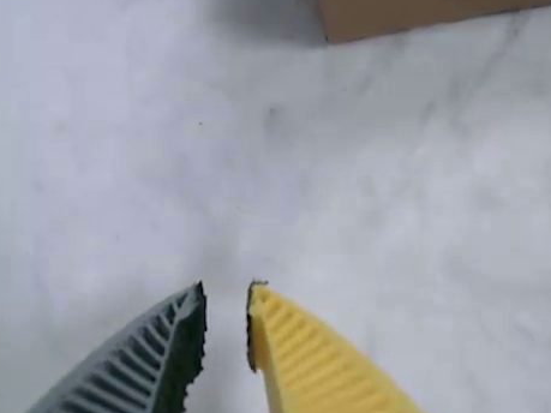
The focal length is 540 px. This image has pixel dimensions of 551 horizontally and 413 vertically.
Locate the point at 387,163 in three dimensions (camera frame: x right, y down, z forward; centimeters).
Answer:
(3.6, -1.4, 17.8)

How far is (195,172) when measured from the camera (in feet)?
0.613

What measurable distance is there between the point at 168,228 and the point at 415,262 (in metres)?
0.081

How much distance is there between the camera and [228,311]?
172mm

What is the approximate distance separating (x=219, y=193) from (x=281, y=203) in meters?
0.022

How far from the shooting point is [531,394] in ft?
0.506

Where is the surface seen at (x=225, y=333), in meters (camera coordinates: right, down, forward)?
(-0.016, 0.040, 0.170)

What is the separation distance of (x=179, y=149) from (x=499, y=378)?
0.123 metres

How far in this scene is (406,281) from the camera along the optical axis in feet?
0.547

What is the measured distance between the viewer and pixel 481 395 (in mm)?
156

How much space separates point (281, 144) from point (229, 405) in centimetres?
8.6

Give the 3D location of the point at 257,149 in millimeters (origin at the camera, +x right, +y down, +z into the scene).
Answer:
(-6, -20, 187)

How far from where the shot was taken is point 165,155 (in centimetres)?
19.0

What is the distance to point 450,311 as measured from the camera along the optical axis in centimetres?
16.2

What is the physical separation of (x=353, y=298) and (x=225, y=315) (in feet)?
0.133

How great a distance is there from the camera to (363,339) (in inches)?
6.45

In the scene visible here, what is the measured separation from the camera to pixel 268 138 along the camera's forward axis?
0.187m

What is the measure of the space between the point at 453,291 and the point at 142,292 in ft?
0.320

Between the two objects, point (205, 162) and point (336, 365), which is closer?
point (336, 365)
